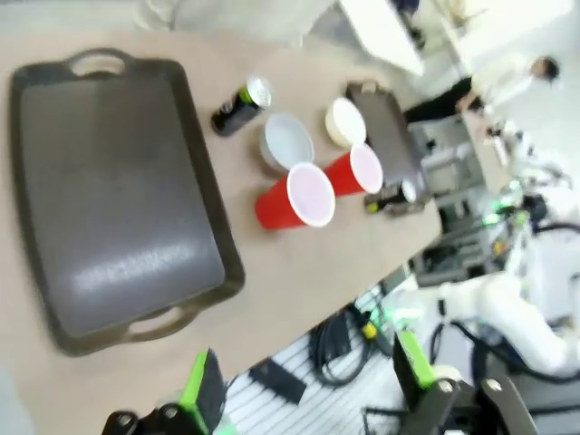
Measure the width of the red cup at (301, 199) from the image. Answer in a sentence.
The true width of the red cup at (301, 199) is 12.0 centimetres.
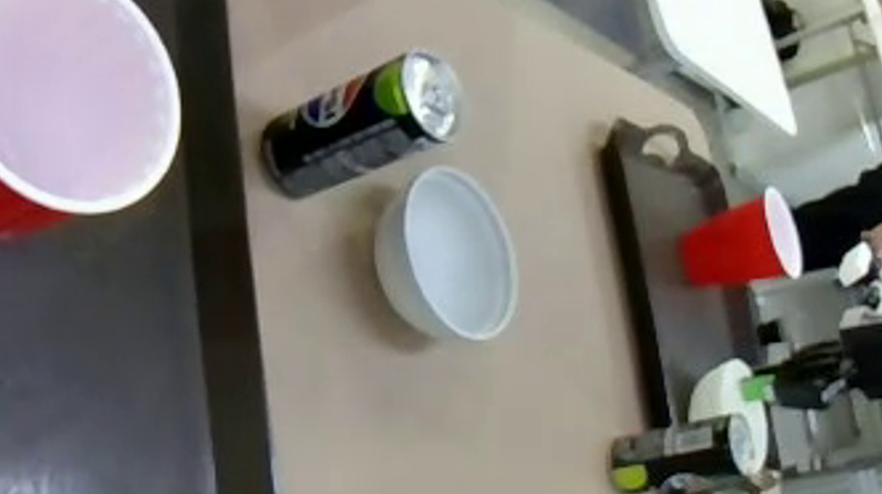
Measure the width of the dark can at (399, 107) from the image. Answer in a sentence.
The true width of the dark can at (399, 107) is 4.8 centimetres.
